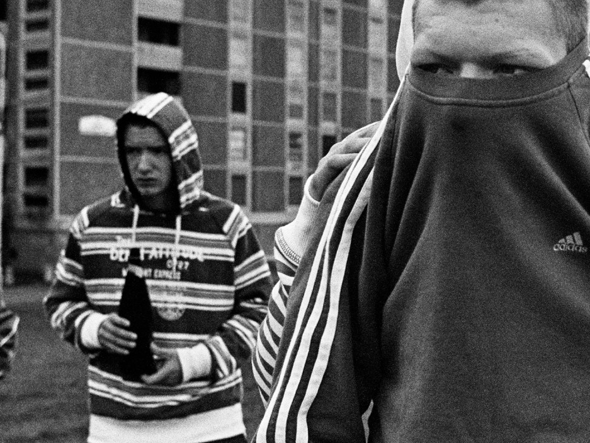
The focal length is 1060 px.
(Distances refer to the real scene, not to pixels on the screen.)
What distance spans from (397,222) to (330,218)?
13cm

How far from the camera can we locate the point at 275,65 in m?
57.6

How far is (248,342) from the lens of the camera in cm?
444

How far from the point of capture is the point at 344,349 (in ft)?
6.17

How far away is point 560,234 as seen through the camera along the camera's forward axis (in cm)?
171

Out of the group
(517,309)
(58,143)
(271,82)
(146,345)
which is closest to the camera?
(517,309)

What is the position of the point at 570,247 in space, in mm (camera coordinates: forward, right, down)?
(1705, 449, 44)

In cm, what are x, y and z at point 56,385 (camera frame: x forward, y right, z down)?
(1325, -281, 194)

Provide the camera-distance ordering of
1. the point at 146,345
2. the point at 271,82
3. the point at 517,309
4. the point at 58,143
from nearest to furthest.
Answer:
the point at 517,309, the point at 146,345, the point at 58,143, the point at 271,82

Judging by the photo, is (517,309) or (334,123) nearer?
(517,309)

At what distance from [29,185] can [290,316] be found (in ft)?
161

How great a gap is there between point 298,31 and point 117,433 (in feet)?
182

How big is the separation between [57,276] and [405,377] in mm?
3197

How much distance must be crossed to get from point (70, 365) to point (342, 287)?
45.7ft

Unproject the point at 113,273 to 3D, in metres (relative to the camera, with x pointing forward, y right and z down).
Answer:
(4.57, -0.75, 0.21)

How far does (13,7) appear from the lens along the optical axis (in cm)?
5045

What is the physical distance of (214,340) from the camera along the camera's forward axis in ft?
14.6

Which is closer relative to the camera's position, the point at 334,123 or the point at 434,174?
the point at 434,174

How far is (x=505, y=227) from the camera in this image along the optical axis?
168 cm

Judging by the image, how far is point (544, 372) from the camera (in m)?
1.69

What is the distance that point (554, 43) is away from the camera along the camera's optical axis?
1719 mm

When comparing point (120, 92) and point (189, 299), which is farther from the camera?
point (120, 92)

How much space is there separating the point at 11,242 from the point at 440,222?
49.7 m
